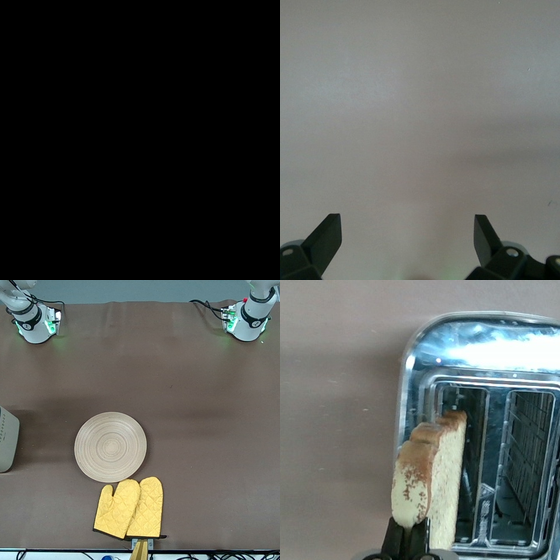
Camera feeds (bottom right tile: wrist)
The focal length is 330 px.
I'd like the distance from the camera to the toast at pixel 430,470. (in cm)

16.7 centimeters

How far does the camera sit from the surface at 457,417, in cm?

26.1 centimeters

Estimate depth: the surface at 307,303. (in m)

0.412 meters

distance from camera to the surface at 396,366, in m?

0.427 meters

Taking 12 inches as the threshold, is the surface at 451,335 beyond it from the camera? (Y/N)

N

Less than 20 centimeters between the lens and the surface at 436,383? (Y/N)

N

